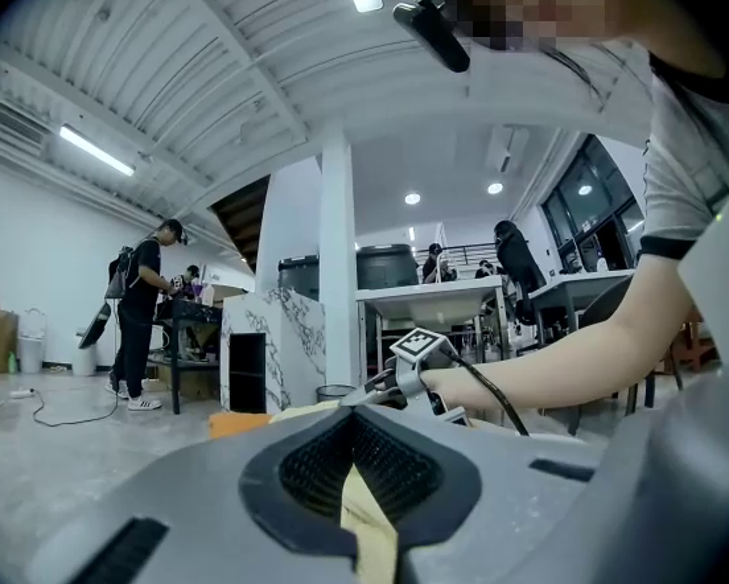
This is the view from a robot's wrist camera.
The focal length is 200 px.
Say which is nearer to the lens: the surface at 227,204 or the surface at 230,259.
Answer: surface at 227,204
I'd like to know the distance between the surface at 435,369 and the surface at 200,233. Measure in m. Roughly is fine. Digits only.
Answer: 4.3
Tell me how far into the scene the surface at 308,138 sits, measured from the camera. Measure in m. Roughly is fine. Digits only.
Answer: 1.9
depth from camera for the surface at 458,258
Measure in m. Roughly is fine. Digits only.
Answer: 7.1
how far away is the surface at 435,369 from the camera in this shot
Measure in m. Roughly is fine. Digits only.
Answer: 0.3
